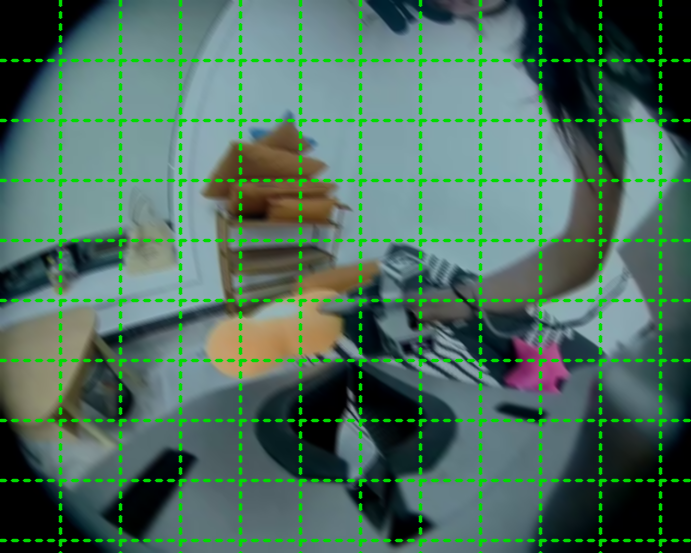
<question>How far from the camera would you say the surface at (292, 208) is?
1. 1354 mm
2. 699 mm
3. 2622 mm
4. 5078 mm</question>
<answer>2</answer>
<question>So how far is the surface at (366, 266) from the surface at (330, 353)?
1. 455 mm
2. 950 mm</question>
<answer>1</answer>
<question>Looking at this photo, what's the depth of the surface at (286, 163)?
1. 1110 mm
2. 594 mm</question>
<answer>2</answer>
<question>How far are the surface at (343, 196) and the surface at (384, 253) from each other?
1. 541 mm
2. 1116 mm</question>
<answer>1</answer>
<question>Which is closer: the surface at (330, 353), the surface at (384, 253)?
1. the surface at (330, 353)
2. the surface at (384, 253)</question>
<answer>1</answer>
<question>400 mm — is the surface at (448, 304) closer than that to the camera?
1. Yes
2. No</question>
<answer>1</answer>
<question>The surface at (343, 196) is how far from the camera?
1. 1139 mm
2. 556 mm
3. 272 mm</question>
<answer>1</answer>
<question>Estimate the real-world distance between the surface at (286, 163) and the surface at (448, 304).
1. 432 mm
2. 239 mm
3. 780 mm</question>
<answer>3</answer>
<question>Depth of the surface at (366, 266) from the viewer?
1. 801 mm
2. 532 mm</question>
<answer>1</answer>
